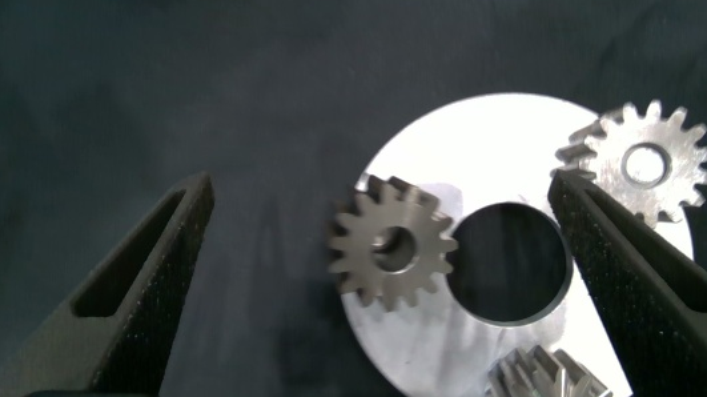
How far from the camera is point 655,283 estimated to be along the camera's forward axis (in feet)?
0.277

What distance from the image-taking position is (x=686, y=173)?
0.143 metres

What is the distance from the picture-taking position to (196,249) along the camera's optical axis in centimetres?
11.2

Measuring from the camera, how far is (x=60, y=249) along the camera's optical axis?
0.215 metres

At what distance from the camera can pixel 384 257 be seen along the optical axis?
6.32 inches

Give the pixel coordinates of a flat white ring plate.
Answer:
[469,144]

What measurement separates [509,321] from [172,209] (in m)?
0.142

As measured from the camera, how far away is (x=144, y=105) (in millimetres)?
210

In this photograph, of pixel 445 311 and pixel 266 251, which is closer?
pixel 445 311

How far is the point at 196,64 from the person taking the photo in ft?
0.679

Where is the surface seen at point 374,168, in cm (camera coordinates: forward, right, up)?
(18.3, 0.9, 1.3)

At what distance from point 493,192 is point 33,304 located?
232mm

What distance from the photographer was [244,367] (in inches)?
7.89

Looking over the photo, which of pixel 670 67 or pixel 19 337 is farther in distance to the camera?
pixel 19 337

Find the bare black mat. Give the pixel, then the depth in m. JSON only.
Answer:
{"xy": [108, 84], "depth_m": 0.213}

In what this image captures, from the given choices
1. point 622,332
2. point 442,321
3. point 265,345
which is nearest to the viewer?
point 622,332

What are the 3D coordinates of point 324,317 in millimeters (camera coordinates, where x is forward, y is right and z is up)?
(196, -13, -54)

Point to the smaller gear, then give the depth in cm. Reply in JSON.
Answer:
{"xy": [394, 245], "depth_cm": 16.2}

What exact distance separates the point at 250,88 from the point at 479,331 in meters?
0.147

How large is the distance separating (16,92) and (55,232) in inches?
3.03
